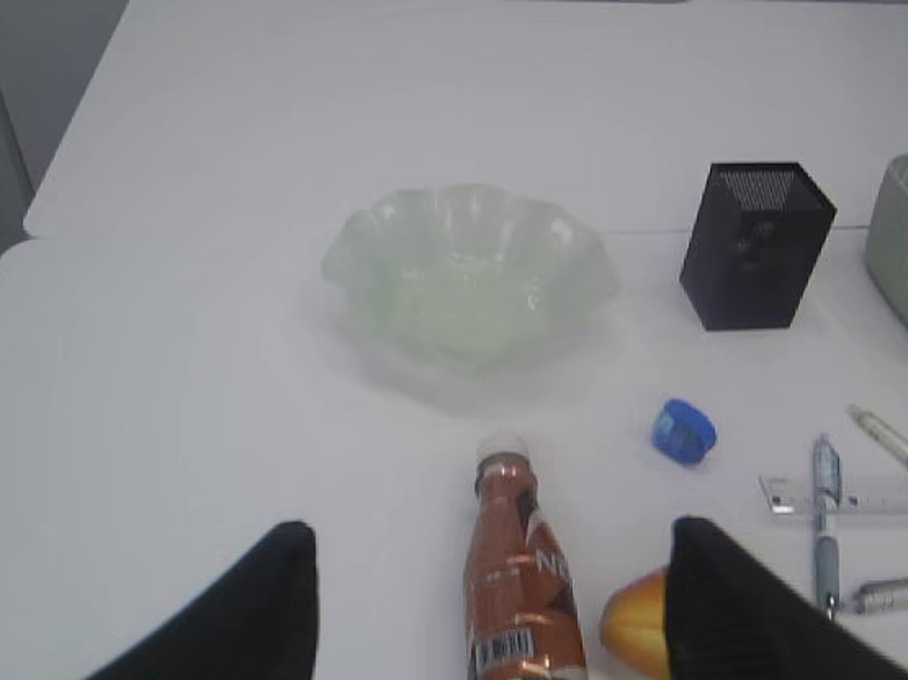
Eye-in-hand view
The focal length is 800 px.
The end effector reaches the bottle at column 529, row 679 with its fingertips after moving 2cm to the right, 19cm down and 19cm forward.
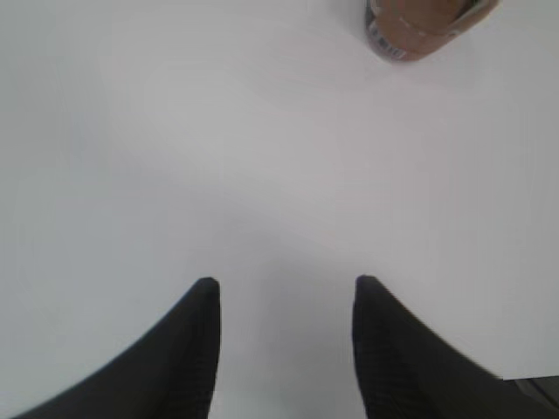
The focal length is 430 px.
The end effector reaches the bottle with its fingertips after moving 7cm to the right, 7cm up and 15cm forward.
